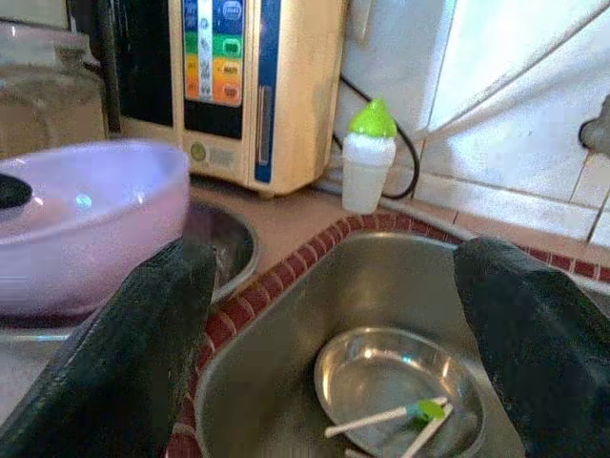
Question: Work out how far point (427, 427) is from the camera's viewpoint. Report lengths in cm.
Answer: About 33.3 centimeters

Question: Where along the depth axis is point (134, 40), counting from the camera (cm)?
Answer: About 38.7 centimeters

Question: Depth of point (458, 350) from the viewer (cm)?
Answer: About 40.8 centimeters

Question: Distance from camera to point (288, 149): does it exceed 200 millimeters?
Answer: Yes

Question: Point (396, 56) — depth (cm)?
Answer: About 44.4 centimeters

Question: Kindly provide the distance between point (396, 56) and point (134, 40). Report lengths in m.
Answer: About 0.288 meters

